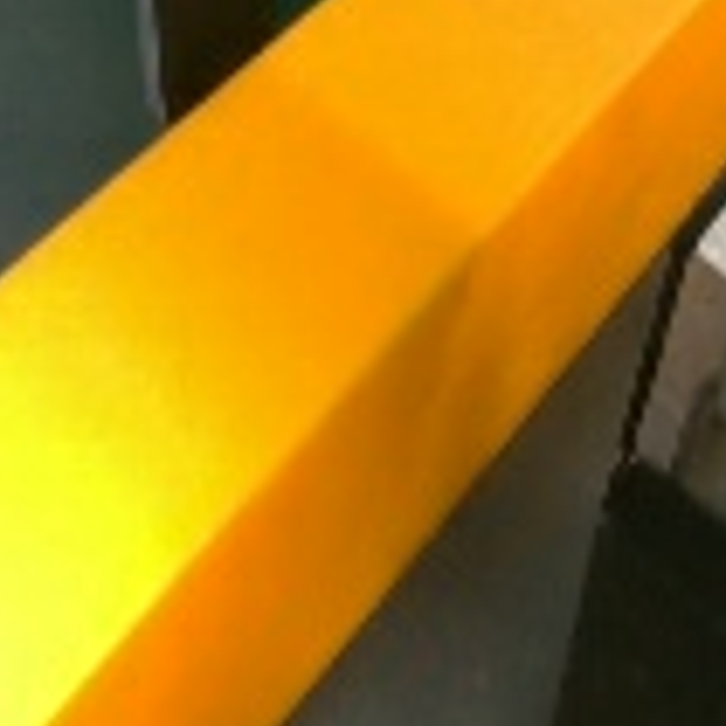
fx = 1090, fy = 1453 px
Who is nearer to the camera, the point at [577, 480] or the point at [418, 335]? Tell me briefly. The point at [418, 335].
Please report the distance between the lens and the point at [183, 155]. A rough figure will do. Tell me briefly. The point at [183, 155] sits about 13 cm away.
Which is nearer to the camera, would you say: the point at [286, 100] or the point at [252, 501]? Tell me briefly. The point at [252, 501] is closest.
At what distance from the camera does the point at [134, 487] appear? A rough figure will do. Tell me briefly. Estimated at 10 cm.
